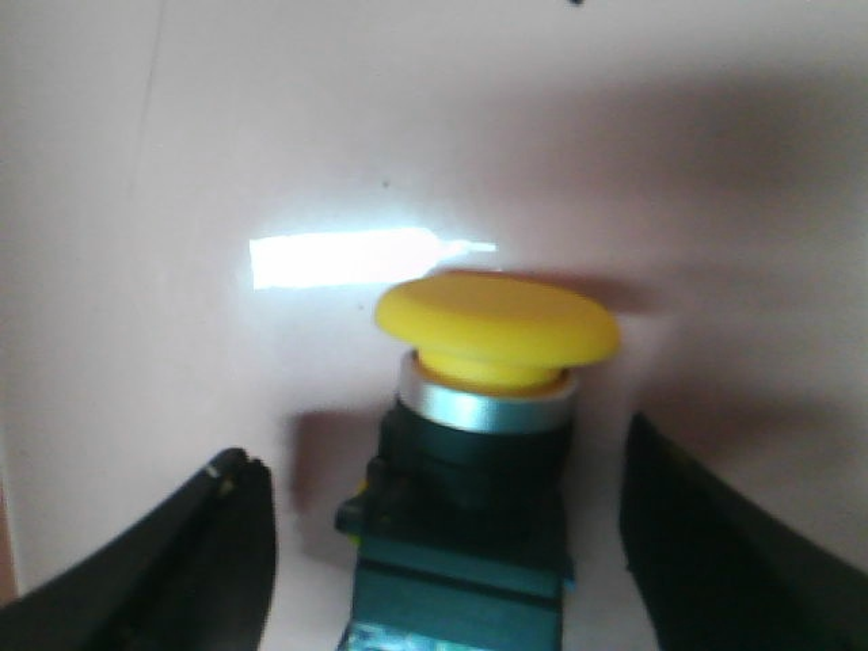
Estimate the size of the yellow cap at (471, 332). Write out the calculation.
Real size ≈ 3.5 cm
Endpoints: (389, 332), (617, 332)
Size in pixels = 617 − 389 = 228 px
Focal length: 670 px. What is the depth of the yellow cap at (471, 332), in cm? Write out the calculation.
Depth = focal length × real size / size in pixels = 670 × 3.5 / 228 = 10.3 cm
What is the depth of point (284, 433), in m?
0.139
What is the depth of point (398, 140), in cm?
12.8
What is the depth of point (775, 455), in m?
0.124
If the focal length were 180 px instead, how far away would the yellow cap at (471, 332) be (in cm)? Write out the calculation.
Depth = focal length × real size / size in pixels = 180 × 3.5 / 228 = 2.8 cm
